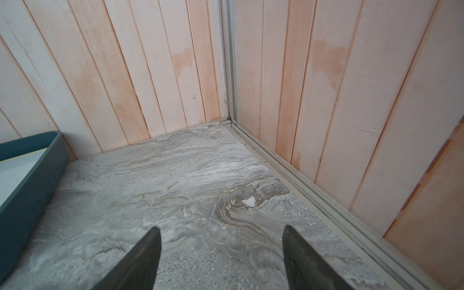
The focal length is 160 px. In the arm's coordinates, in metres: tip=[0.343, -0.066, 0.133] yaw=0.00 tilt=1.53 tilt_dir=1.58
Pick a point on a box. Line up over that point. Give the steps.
Box: at (30, 196)
Spot straight below the gripper: below the picture
Error right in the picture ≈ -0.318 m
Error up in the picture ≈ 0.125 m
Picture right, in the arm's axes = (cos(yaw), sin(yaw)) = (cos(0.00), sin(0.00)) = (1.000, 0.000)
Picture up, in the arm's axes = (-sin(yaw), cos(yaw)) = (0.000, 1.000)
Move = error right · picture right + error up · picture up = -0.318 · (1.000, 0.000) + 0.125 · (0.000, 1.000) = (-0.318, 0.125) m
New position = tip + move = (0.343, -0.066) + (-0.318, 0.125) = (0.025, 0.059) m
Length of the move = √((-0.318)² + 0.125²) = 0.342 m
Already lined up (within 0.02 m)? 0.342 ≥ 0.02, so no
